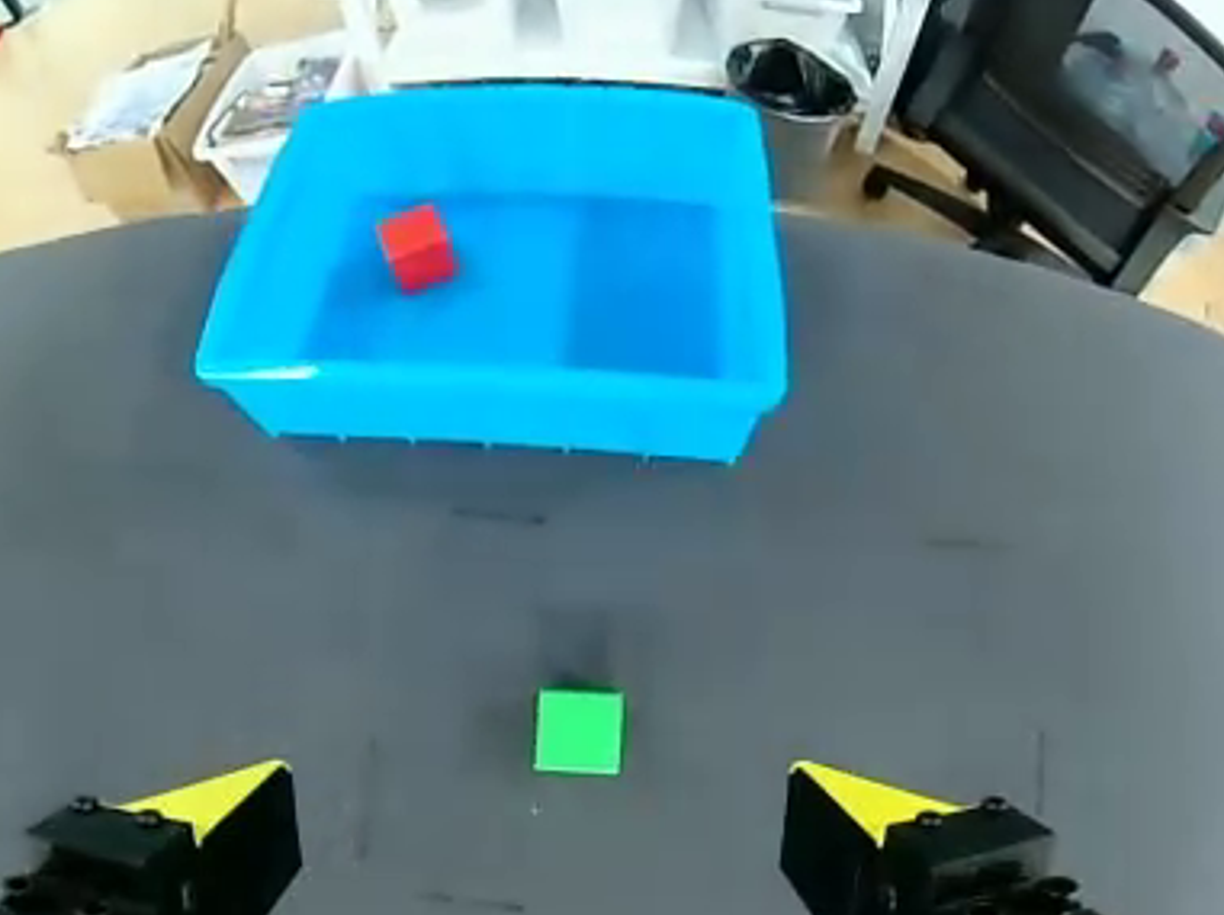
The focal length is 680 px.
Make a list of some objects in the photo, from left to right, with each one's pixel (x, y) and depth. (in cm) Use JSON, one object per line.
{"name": "cardboard box", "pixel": [155, 174], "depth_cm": 112.0}
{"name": "red cube", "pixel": [416, 245], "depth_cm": 28.9}
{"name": "green cube", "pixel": [576, 730], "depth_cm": 23.1}
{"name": "blue plastic bin", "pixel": [618, 287], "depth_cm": 31.2}
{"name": "black trash can", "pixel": [801, 101], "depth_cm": 107.4}

